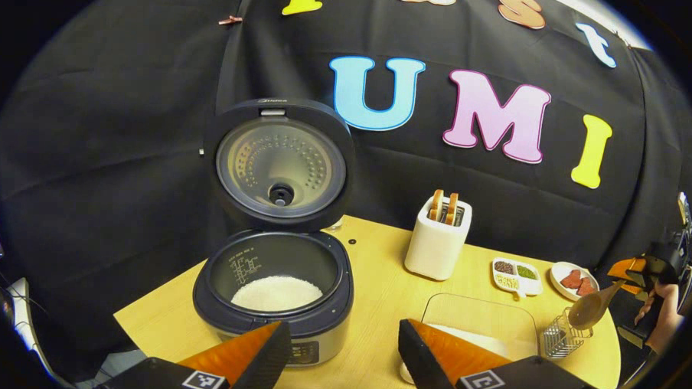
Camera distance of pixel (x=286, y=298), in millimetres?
383 mm
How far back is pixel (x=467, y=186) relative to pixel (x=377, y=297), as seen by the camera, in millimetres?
269 mm
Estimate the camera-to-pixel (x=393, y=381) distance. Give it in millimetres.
265 mm
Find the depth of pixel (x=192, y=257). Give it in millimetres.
906 mm
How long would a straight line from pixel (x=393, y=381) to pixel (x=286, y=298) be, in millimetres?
246 mm
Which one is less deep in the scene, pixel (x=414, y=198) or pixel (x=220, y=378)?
pixel (x=220, y=378)
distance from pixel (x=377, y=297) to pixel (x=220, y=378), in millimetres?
465 mm
